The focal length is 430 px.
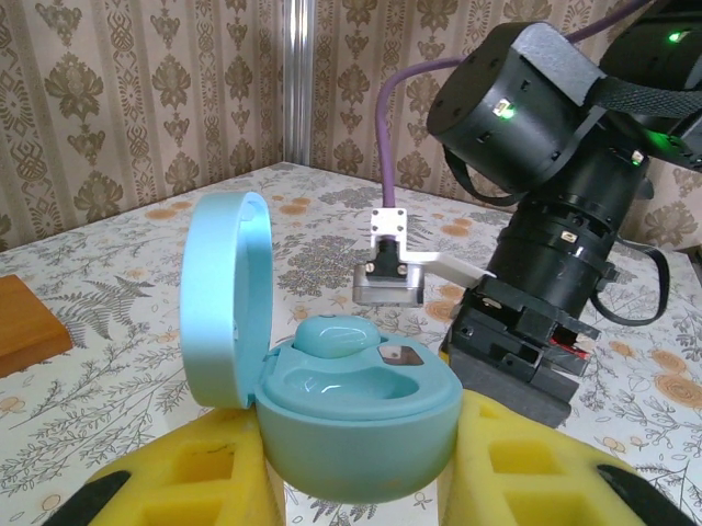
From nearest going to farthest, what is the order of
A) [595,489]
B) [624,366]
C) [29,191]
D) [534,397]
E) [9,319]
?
1. [595,489]
2. [534,397]
3. [9,319]
4. [624,366]
5. [29,191]

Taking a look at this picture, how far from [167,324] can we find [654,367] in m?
0.427

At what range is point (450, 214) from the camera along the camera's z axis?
26.53 inches

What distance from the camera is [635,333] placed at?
0.415 metres

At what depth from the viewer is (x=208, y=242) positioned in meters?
0.070

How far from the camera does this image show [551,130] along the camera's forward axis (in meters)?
0.204

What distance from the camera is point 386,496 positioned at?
0.231ft

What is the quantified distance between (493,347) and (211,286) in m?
0.171

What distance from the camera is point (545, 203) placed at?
232 mm

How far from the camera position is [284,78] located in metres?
0.828

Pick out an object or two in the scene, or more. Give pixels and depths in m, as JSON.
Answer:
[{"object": "lid", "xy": [226, 295], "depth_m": 0.067}, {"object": "charging case", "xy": [351, 427], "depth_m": 0.066}]

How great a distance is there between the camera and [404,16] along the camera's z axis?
2.351ft

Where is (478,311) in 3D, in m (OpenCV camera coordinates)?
(0.061, 0.024, 0.212)

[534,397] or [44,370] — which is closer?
[534,397]

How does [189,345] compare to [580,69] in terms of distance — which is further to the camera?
[580,69]

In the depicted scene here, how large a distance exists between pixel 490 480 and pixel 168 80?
2.238 ft

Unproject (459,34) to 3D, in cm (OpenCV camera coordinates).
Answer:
(16.9, -37.1, 68.7)
